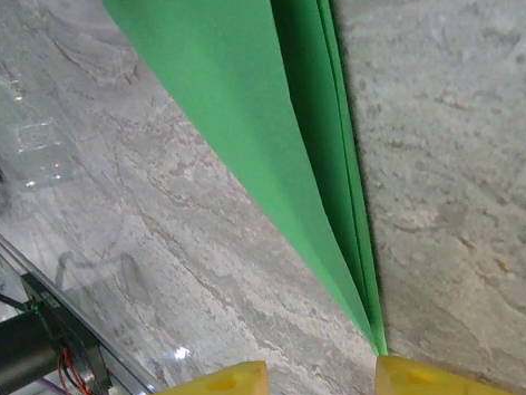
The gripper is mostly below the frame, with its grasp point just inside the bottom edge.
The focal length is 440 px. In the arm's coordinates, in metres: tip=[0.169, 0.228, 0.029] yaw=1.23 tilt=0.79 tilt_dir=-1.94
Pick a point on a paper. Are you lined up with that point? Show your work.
Paper: pixel (262, 93)
Spot straight below the gripper: (371, 342)
Offset right in the picture ~ -0.031 m
Offset up in the picture ~ 0.056 m
Picture right, in the arm's axes = (cos(yaw), sin(yaw)) = (cos(1.23), sin(1.23)) = (0.334, 0.942)
Picture up, in the arm's axes = (-sin(yaw), cos(yaw)) = (-0.942, 0.334)
Move = offset right * picture right + offset up * picture up = -0.031 * (0.334, 0.942) + 0.056 * (-0.942, 0.334) = (-0.063, -0.010) m
Goal = tip + move = (0.169, 0.228) + (-0.063, -0.010) = (0.106, 0.218) m
Length of the move = sqrt((-0.063)**2 + (-0.010)**2) = 0.064 m
Lined up (within 0.02 m)? 0.064 >= 0.02, so no
